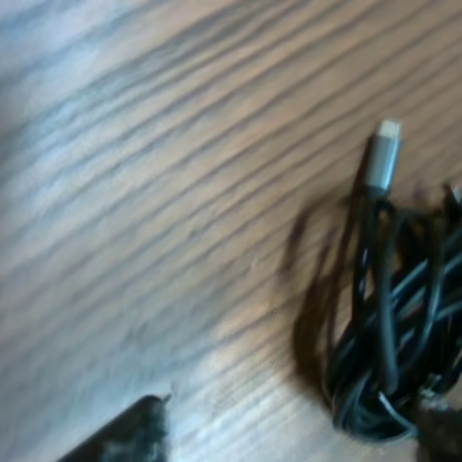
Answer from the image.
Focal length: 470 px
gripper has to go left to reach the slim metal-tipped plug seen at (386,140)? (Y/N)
N

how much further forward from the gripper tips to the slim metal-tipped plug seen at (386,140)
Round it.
That'd be 12cm.

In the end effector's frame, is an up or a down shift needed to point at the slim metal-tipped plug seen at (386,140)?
The gripper should go up.

